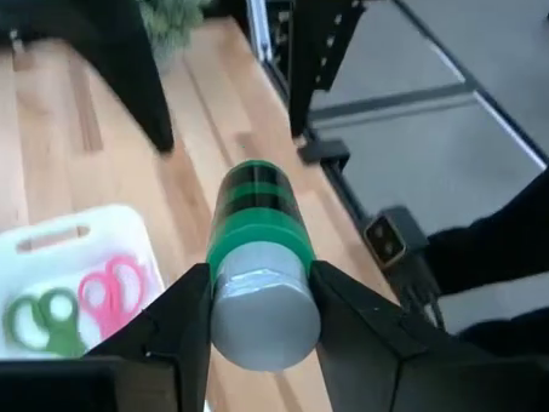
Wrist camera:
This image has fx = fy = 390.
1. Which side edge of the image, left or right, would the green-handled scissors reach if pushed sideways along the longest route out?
right
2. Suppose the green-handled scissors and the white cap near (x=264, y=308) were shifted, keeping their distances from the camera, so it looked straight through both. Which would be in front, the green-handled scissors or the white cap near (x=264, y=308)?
the white cap
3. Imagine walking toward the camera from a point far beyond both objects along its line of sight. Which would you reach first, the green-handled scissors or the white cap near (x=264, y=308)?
the green-handled scissors
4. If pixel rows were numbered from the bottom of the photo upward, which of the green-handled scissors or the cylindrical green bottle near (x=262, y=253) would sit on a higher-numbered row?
the cylindrical green bottle
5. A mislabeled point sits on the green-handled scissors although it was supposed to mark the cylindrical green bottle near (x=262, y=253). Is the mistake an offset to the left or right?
left
